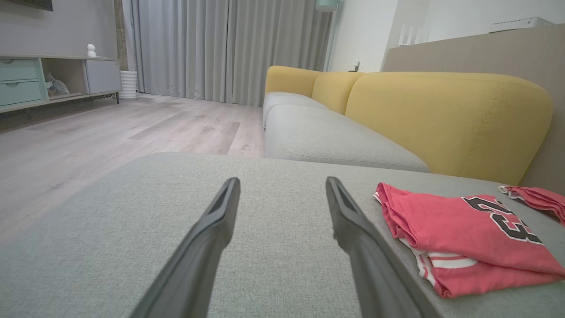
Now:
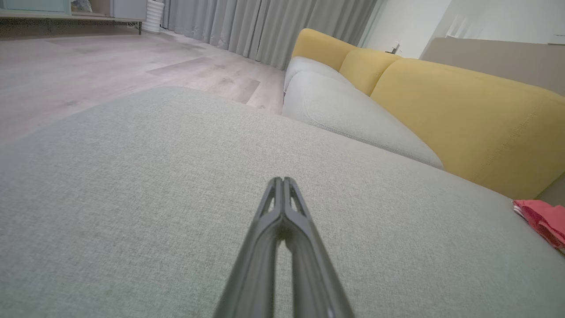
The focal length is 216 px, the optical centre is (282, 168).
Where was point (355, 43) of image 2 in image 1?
[321, 68]
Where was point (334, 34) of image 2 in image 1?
[300, 64]
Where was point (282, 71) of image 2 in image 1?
[260, 108]
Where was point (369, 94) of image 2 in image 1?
[343, 113]
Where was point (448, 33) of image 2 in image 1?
[400, 42]
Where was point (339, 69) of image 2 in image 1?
[311, 95]
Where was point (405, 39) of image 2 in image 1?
[363, 55]
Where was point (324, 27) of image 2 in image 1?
[289, 60]
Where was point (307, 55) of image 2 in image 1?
[279, 89]
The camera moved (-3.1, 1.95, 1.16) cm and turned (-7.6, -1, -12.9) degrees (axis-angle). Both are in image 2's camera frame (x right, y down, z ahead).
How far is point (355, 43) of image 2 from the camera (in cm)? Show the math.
In image 1: (321, 68)
Lens distortion: small
Corrected for the turn = (321, 68) rotated by (7.6, 1, 12.9) degrees = (354, 43)
Shift in x = 354 − 355 = -1 px, too small to triangulate
Depth ≈ 321.6 cm
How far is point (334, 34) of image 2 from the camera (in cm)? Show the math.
In image 1: (300, 64)
Lens distortion: small
Corrected for the turn = (300, 64) rotated by (7.6, 1, 12.9) degrees = (333, 34)
Shift in x = 333 − 334 = -1 px, too small to triangulate
Depth ≈ 317.4 cm
